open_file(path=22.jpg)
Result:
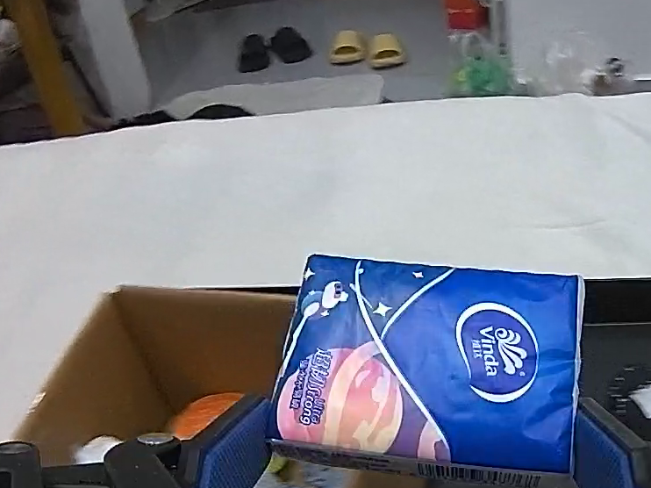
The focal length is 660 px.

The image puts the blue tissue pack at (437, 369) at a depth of 12.7 cm.
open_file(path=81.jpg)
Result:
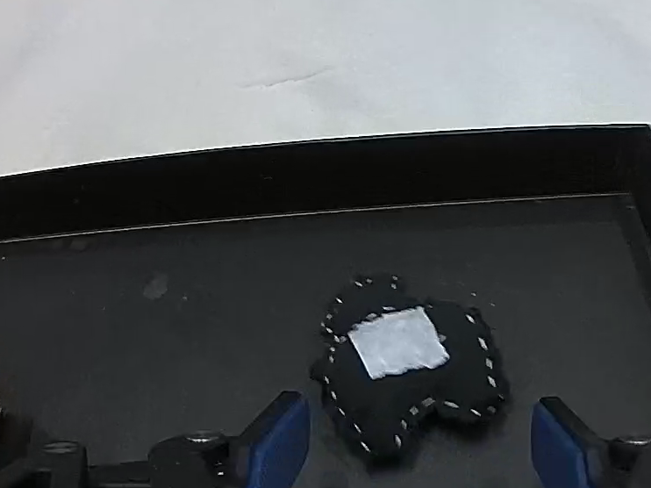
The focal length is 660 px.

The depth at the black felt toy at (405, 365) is 18.3 cm.
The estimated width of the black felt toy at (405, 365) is 5.2 cm.
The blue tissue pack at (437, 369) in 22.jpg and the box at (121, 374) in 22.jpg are 23.9 cm apart.
